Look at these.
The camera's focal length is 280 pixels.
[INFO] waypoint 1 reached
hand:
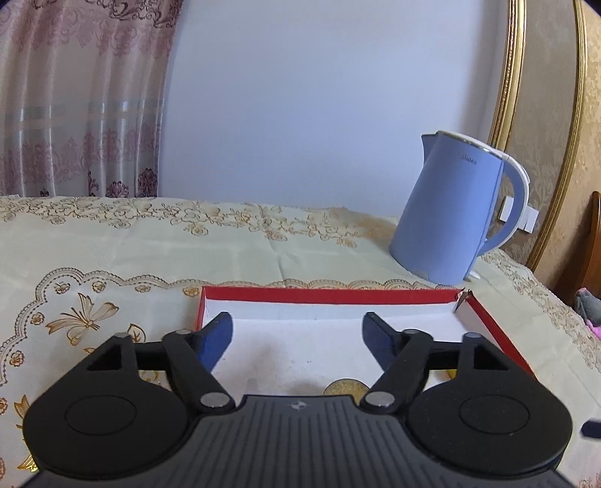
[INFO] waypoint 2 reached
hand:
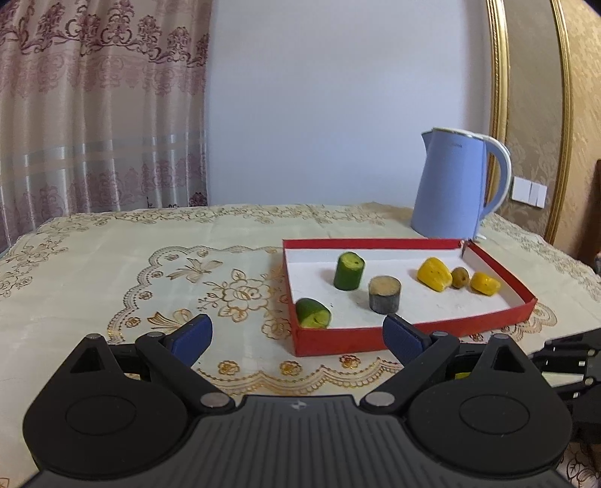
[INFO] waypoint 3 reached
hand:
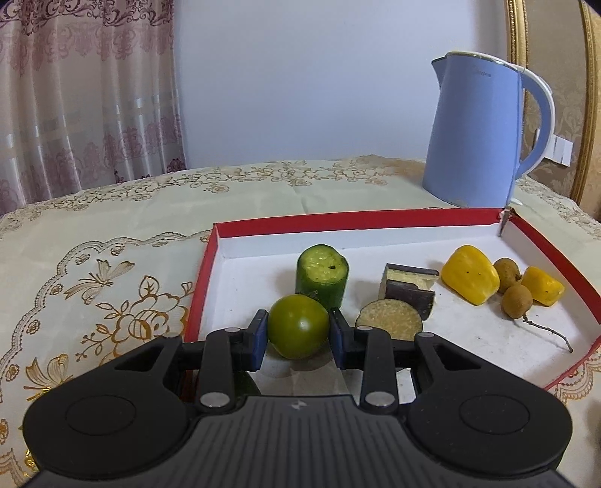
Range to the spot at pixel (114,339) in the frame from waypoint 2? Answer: about 22.6 centimetres
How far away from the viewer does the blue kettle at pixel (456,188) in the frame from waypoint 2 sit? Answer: about 48.4 centimetres
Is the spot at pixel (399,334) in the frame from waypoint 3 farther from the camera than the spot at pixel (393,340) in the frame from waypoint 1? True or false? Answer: true
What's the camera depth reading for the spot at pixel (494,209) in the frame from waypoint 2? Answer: about 48.3 centimetres
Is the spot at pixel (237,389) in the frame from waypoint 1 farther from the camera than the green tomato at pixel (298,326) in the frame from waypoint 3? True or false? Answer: true
